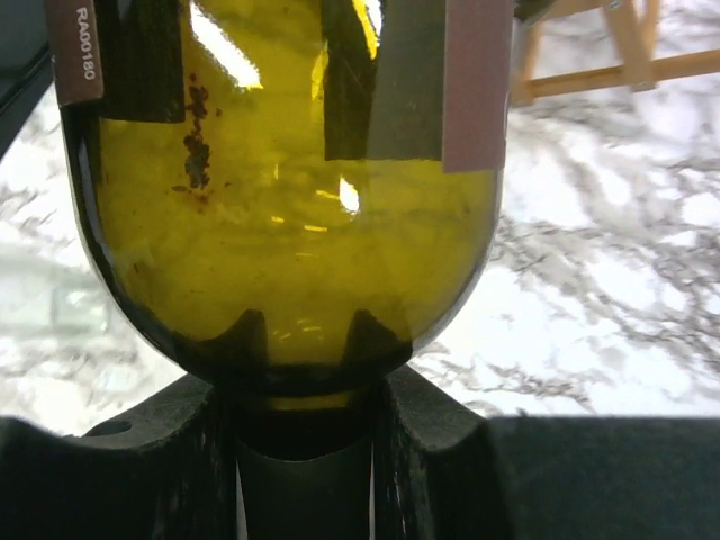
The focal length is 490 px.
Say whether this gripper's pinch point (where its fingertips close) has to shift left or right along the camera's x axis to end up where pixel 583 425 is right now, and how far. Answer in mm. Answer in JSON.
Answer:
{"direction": "right", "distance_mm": 30}

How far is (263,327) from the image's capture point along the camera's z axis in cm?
7.2

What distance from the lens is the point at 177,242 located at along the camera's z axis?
6.3cm

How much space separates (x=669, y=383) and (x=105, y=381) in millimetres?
535

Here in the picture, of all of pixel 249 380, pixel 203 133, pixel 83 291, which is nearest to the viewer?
pixel 203 133

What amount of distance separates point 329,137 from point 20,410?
471 millimetres

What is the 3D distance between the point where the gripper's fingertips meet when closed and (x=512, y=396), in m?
0.37

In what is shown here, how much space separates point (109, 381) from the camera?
41.8 cm

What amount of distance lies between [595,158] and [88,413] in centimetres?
55.2

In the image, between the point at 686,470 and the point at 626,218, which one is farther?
the point at 626,218

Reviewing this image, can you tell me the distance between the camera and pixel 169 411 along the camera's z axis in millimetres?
81

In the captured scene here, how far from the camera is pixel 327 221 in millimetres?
63

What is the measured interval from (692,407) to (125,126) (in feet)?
1.90

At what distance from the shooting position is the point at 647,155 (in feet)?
1.74

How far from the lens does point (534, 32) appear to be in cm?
51.6

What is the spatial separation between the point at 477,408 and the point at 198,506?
0.43m

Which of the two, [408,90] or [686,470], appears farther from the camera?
[408,90]

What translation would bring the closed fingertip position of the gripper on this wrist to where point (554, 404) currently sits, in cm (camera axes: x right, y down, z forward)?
(19.8, 10.8, 32.5)

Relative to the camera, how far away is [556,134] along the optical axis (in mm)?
520

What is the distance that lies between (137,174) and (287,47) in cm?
2.5

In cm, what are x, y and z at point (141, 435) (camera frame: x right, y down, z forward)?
(-3.1, 2.3, 6.6)

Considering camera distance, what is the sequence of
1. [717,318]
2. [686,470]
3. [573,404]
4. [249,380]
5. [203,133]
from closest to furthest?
[686,470], [203,133], [249,380], [573,404], [717,318]

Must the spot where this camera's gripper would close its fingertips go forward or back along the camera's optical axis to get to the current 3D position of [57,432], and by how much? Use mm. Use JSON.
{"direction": "forward", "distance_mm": 257}

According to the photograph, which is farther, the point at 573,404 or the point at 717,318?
the point at 717,318

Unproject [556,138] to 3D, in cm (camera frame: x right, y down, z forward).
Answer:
(20.3, -13.6, 51.9)

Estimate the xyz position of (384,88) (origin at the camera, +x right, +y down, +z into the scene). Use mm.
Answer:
(3, -23, 61)

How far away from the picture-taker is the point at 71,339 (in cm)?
41.8
